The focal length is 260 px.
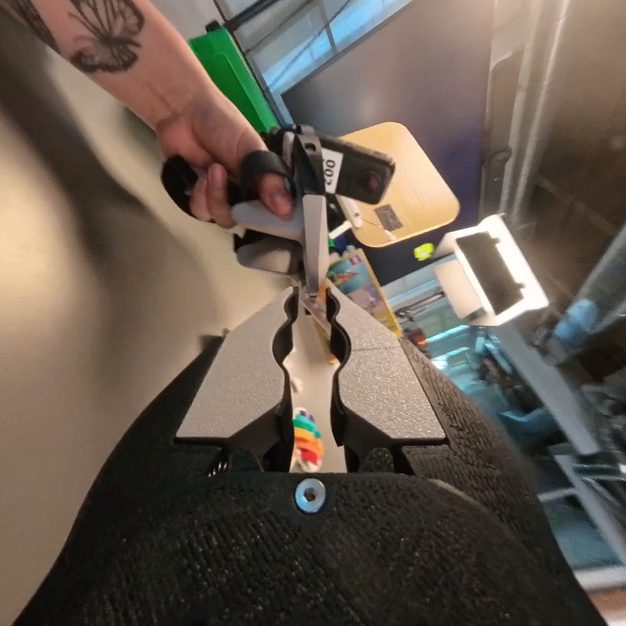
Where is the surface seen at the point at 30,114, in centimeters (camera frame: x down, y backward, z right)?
(-11.8, -15.6, -16.8)

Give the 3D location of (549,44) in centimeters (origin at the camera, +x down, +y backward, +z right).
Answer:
(-192.7, -188.8, 169.8)

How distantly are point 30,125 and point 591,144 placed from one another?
12.187 feet

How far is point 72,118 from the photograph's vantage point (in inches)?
7.26

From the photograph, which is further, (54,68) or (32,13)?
(54,68)

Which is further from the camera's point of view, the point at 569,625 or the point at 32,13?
the point at 32,13

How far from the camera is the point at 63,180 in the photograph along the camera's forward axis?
0.157m

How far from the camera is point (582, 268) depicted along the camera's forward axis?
316.2cm

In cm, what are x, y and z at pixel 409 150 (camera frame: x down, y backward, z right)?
(-40.1, -64.6, 23.6)

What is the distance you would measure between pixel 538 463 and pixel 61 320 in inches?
265.51

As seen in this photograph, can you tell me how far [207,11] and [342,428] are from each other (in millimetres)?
2952

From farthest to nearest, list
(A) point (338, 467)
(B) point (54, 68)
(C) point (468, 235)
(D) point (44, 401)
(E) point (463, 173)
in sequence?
(E) point (463, 173) > (C) point (468, 235) > (A) point (338, 467) > (B) point (54, 68) > (D) point (44, 401)

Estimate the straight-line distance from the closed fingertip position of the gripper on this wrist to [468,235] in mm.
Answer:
526

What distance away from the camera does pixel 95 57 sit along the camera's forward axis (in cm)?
16.6

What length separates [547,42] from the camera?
189.0 cm

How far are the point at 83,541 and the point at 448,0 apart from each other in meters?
1.782

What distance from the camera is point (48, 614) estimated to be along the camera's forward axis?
0.040m

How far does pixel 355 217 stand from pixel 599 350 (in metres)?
4.813

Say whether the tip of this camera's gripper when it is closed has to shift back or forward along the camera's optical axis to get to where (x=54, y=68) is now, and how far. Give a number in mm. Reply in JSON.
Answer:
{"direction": "forward", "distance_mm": 35}

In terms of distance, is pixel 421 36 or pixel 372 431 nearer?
pixel 372 431

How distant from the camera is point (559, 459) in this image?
4.314m

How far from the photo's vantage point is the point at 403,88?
1.291 metres

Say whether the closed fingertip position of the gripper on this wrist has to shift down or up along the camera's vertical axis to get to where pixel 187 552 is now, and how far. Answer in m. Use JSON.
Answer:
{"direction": "down", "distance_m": 0.053}

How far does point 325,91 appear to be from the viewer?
1.242 m

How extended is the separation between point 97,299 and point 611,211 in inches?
152.94

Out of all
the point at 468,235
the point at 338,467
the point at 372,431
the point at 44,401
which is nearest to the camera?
the point at 372,431

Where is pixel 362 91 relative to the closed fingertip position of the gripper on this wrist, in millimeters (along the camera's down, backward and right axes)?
(-1057, -1114, 237)
